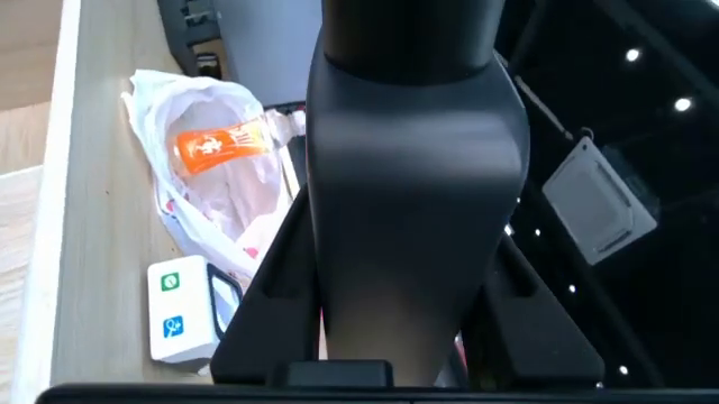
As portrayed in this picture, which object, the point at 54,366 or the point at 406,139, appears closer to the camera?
the point at 406,139

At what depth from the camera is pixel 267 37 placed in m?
0.94

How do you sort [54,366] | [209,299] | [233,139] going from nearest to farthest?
[54,366], [209,299], [233,139]

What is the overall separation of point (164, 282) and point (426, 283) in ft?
1.19

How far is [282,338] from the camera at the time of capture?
7.2 cm

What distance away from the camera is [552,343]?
7.1cm

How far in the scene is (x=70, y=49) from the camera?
385 mm

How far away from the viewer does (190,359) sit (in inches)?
13.96

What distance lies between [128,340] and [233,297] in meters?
0.12

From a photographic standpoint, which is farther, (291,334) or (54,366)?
(54,366)

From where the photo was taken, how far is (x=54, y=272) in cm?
25.7

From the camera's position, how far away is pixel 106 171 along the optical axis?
36.7 centimetres

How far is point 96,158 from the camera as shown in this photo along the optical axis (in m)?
0.36

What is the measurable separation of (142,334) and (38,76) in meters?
0.99

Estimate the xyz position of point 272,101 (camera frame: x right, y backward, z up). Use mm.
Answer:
(-204, -875, 237)

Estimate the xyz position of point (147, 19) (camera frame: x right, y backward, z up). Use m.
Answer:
(-0.414, -0.720, 0.358)
